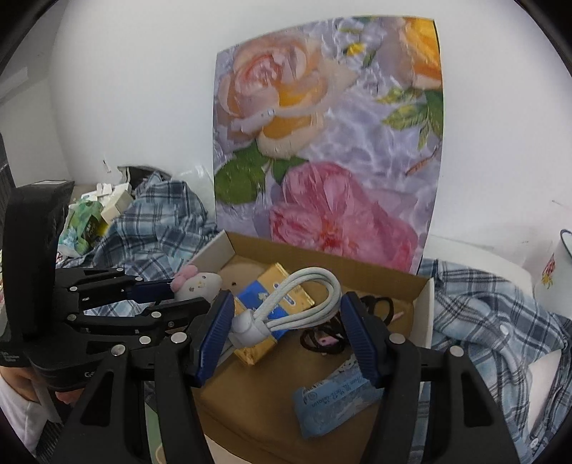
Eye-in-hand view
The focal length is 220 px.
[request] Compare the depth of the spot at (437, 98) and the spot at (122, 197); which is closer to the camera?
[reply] the spot at (437, 98)
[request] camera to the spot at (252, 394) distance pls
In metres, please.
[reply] 0.15 m
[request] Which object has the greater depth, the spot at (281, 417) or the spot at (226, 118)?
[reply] the spot at (226, 118)
